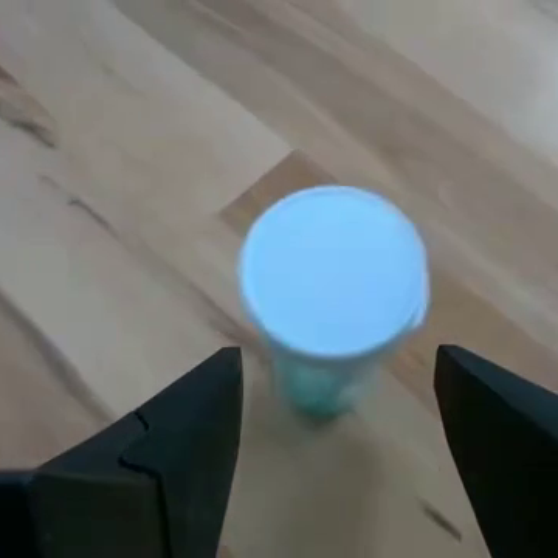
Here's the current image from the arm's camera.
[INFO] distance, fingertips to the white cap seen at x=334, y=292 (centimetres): 4.3
